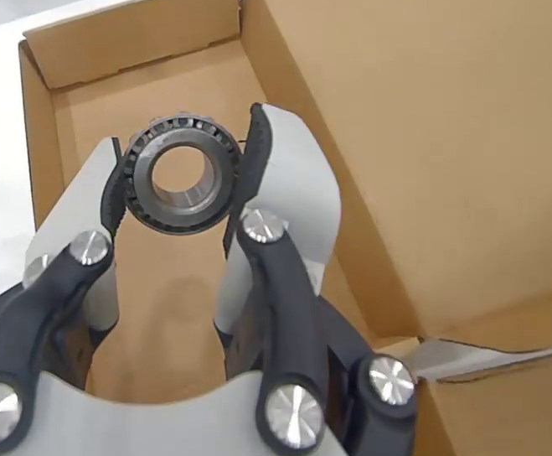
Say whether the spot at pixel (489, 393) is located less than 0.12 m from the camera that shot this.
No
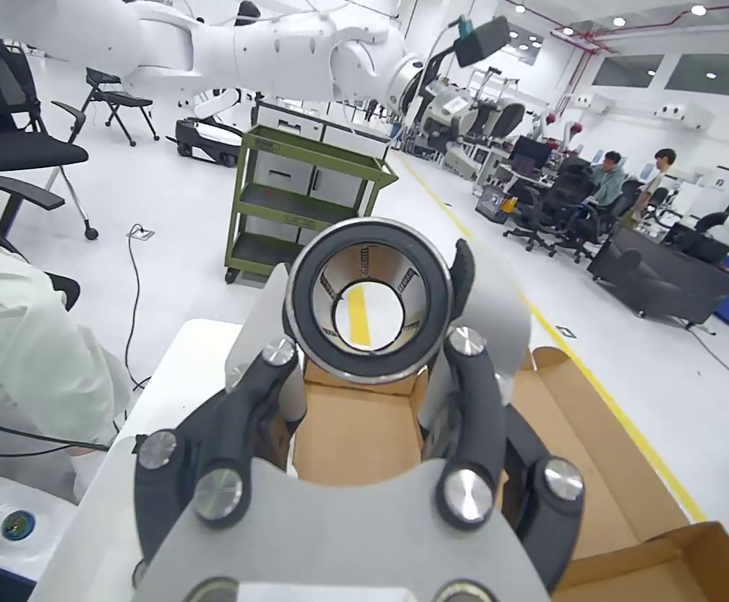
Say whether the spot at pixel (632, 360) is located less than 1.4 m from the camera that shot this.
No
